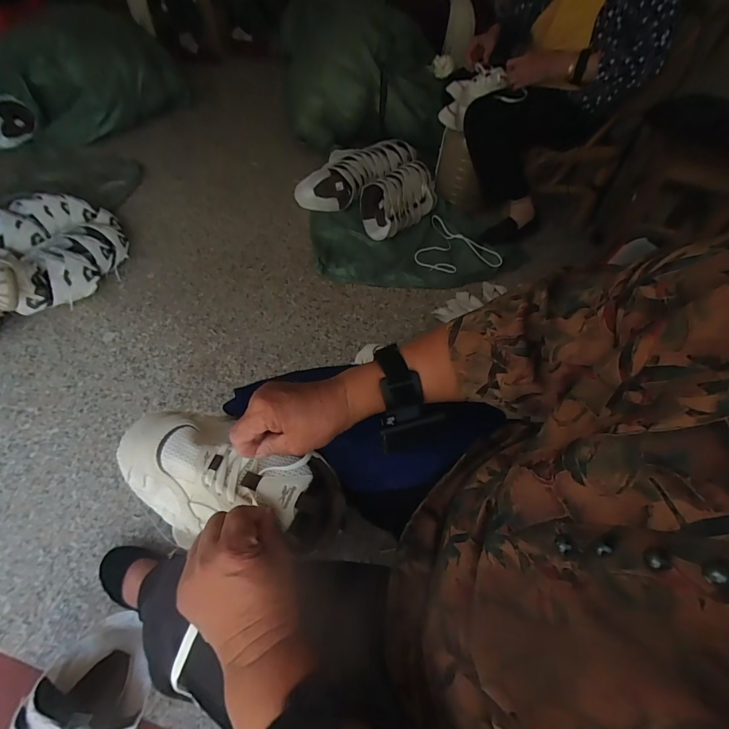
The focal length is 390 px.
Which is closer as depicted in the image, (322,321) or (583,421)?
(583,421)

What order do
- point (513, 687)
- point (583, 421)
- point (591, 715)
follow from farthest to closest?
1. point (583, 421)
2. point (513, 687)
3. point (591, 715)

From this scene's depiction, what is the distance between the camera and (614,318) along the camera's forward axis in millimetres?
264

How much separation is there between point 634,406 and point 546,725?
163mm

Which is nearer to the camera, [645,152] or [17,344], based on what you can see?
[17,344]

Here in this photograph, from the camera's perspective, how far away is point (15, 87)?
5.780 feet

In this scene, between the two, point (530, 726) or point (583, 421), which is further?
point (583, 421)

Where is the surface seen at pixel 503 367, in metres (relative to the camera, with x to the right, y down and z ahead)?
(0.118, 0.003, 0.328)

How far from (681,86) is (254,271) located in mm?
1317

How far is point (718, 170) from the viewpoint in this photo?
1113 millimetres

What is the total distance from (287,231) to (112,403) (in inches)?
32.02

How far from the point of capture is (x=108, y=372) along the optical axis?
1.012 metres

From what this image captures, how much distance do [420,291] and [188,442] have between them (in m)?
0.939

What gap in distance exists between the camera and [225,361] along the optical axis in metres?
1.043

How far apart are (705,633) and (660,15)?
54.36 inches

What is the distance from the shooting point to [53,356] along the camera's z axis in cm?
104.7

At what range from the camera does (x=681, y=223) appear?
46.80 inches

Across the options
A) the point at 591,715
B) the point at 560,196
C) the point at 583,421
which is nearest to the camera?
the point at 591,715

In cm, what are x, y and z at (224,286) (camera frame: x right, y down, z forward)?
(-44.3, -24.6, 122.6)

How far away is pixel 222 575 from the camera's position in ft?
0.900

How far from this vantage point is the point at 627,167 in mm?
1232

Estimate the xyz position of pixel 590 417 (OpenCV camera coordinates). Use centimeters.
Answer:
(15.0, 3.5, 25.6)

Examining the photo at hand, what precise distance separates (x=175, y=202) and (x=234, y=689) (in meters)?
1.706
